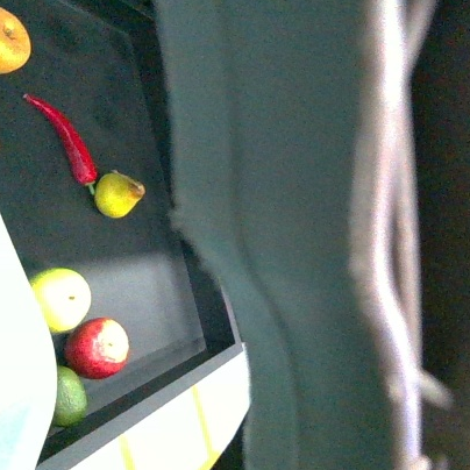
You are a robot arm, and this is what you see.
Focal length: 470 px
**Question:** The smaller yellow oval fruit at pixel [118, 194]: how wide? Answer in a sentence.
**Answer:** The estimated width of the smaller yellow oval fruit at pixel [118, 194] is 66 mm.

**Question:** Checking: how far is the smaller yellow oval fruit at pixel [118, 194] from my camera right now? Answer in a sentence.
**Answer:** The depth of the smaller yellow oval fruit at pixel [118, 194] is 721 mm.

